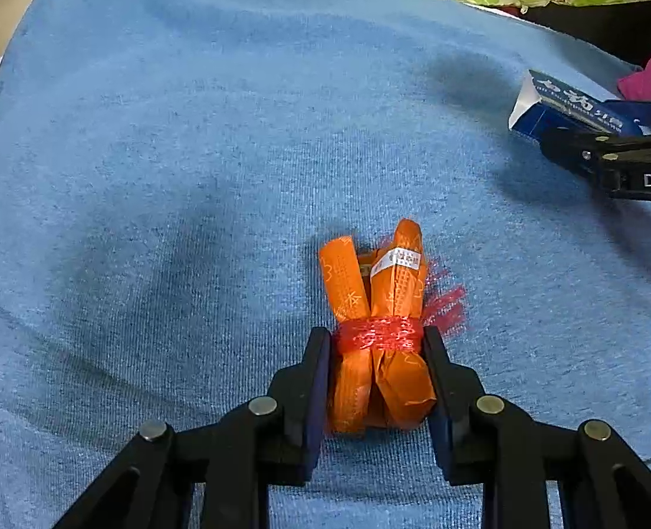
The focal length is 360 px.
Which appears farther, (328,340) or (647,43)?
(647,43)

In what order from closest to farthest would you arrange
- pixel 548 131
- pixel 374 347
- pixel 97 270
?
pixel 374 347 < pixel 97 270 < pixel 548 131

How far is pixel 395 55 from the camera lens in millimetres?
239

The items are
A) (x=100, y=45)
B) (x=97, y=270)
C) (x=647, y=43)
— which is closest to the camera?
(x=97, y=270)

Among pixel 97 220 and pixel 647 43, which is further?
pixel 647 43

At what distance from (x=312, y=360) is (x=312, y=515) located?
5.7 cm

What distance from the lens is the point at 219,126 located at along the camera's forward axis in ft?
0.609

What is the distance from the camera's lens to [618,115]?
0.158 meters

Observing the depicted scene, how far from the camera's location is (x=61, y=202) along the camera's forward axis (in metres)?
0.153

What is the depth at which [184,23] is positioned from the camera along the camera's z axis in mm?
236

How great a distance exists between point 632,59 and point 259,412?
2.644ft

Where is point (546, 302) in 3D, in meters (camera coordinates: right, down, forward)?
(0.100, 0.019, 0.142)

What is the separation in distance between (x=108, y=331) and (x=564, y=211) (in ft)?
0.765

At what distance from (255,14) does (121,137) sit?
0.508 feet

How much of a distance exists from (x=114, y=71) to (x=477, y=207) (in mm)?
274

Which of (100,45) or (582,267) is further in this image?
(100,45)

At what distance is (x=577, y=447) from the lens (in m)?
0.058

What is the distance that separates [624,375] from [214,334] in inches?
7.19

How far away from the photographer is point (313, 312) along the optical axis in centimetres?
13.7

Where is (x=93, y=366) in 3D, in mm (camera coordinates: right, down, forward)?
(-93, 41, 118)

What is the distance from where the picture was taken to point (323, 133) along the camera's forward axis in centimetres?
18.7

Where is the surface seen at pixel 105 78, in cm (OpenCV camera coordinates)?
(-17.2, -13.4, 21.0)

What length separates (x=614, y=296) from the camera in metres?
0.144
